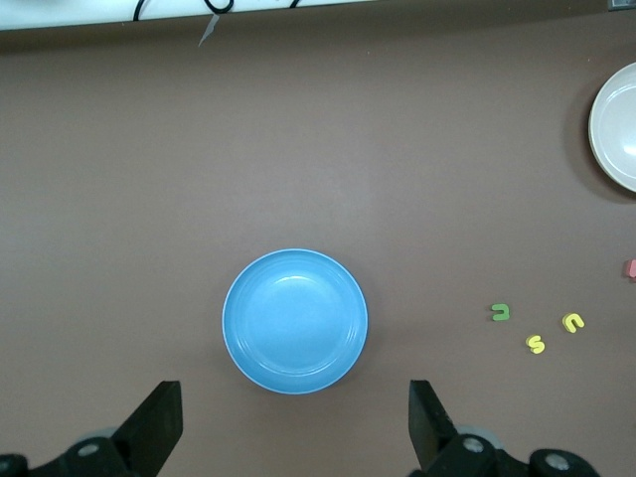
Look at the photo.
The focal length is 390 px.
> Please verify whether the lens is less than 100 cm from the surface at (582, 404). (Y/N)
Y
> How far apart are the surface at (309, 382) and the blue plate @ (294, 321) in real space, point to point (cm)? Digits only.
8.6
> From where this photo was taken, how far away is the blue plate @ (294, 321) (cm)? Digits only.
54.4
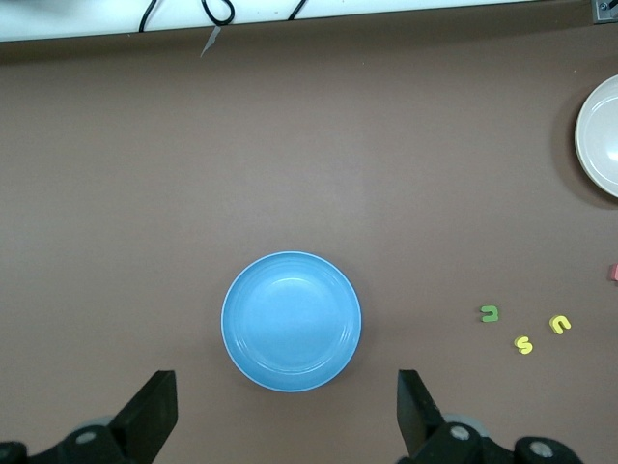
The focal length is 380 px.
> Please verify whether the lens is less than 36 cm from the blue plate @ (290, 320). (Y/N)
N
> How far apart are the blue plate @ (290, 320) and the surface at (80, 224) in real space, point to point (cm)? Digits only.
34.8
> From where this photo was taken, how far away is the surface at (155, 201) (cm)? Digits only.
56.4
